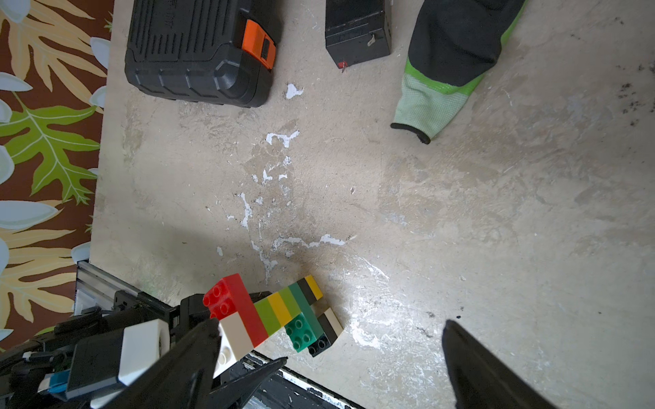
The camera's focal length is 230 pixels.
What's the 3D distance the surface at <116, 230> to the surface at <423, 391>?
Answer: 676 mm
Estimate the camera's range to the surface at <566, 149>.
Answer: 217 mm
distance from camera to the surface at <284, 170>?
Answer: 346 mm
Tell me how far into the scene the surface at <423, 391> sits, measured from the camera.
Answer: 263 mm
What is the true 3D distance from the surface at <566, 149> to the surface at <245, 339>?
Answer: 332 mm
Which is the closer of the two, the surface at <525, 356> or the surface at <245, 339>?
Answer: the surface at <245, 339>
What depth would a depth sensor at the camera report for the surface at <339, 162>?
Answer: 311 mm
